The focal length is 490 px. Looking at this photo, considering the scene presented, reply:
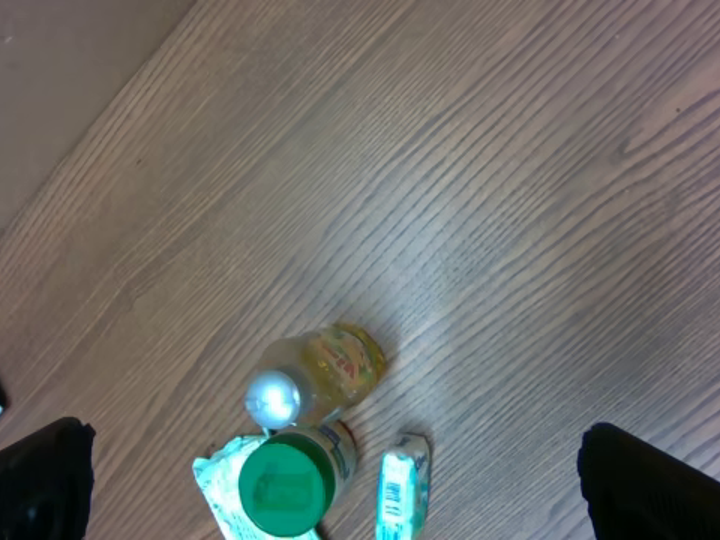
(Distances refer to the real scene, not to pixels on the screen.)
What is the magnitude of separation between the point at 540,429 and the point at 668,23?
316mm

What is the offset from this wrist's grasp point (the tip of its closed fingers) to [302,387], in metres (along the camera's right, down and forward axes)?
(-0.028, 0.028, 0.162)

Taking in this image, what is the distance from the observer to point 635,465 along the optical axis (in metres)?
0.079

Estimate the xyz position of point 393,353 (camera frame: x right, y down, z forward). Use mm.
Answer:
(27, 68, 403)

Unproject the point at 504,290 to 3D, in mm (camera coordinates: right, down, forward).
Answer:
(112, 16, 382)

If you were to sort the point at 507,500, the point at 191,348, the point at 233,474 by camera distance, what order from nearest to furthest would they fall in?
the point at 507,500, the point at 233,474, the point at 191,348

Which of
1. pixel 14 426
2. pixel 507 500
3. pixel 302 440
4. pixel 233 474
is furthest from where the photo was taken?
pixel 14 426

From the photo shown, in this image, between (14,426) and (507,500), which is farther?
(14,426)

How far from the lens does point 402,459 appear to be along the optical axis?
346 millimetres

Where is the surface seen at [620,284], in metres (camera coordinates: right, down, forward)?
(0.192, 0.010, 0.362)

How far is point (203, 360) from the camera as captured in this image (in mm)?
447

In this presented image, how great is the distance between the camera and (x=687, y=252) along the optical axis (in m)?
0.352

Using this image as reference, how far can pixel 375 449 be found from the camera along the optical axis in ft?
1.327

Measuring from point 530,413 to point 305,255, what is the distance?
0.221 metres

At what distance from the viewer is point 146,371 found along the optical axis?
18.18 inches

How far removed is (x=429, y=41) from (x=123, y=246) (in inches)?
13.46

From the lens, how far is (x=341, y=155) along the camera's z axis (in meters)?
0.418

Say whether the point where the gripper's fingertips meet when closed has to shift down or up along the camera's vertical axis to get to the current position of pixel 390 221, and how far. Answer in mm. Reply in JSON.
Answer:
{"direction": "up", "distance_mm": 75}

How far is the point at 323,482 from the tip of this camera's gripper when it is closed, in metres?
0.260

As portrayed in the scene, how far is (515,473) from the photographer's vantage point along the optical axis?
0.377 metres

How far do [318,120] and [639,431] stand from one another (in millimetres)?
351

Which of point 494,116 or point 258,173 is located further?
point 258,173

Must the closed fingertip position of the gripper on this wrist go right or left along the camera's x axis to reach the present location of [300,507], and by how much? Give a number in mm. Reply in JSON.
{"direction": "left", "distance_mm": 38}

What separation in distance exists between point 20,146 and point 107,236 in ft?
0.369

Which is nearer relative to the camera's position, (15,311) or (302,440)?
(302,440)

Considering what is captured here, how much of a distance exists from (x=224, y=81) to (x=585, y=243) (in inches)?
13.54

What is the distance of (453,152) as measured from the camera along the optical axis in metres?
0.395
